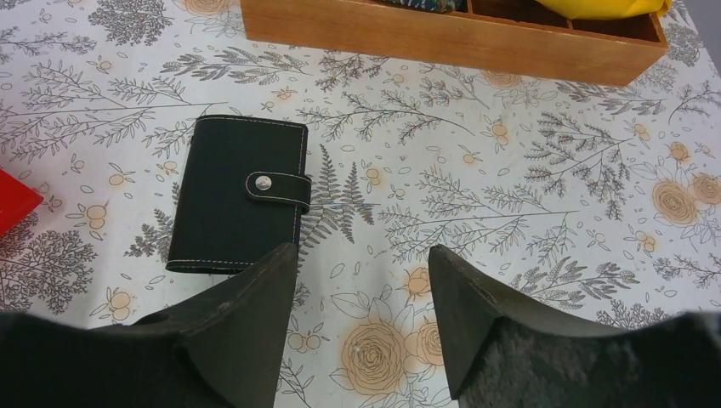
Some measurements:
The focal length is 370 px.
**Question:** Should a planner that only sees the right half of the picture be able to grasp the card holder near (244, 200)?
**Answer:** No

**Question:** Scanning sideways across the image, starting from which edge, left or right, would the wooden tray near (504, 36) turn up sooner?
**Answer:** Right

